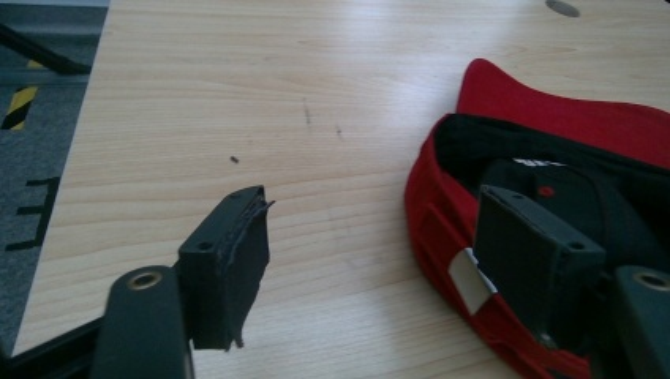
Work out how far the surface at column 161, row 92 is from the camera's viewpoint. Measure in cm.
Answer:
25.0 centimetres.
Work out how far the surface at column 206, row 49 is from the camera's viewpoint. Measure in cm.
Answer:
28.9 centimetres.
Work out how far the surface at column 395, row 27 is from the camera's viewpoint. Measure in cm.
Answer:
36.3 centimetres.
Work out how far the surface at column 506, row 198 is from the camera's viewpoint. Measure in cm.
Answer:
8.9 centimetres.
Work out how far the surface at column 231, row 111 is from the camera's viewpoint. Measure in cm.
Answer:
24.9 centimetres.
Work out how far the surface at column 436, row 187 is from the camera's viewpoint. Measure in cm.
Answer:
17.3 centimetres.
